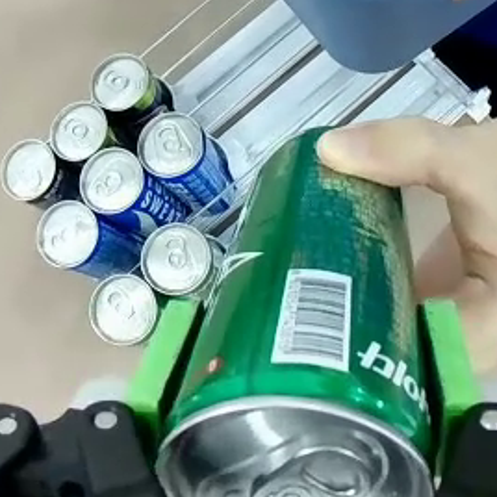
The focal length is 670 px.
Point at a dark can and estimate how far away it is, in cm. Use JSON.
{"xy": [177, 151], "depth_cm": 49.5}
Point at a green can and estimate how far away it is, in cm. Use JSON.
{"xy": [295, 447], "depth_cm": 10.2}
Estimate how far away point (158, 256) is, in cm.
46.8
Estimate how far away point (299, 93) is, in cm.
64.5
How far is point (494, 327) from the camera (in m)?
0.237
